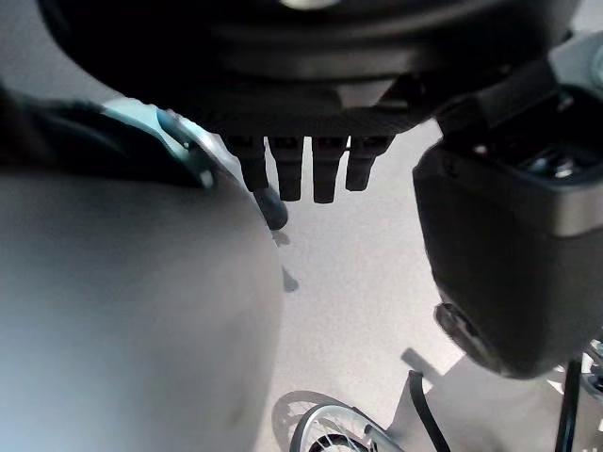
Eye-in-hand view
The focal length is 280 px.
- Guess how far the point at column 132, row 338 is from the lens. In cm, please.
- about 12.0 cm
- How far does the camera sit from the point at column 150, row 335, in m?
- about 0.125 m
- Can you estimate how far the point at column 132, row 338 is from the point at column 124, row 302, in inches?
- about 0.6 in
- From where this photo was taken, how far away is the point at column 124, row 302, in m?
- about 0.122 m
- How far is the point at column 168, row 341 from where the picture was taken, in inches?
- about 5.2 in
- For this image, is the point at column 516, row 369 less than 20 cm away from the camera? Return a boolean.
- true
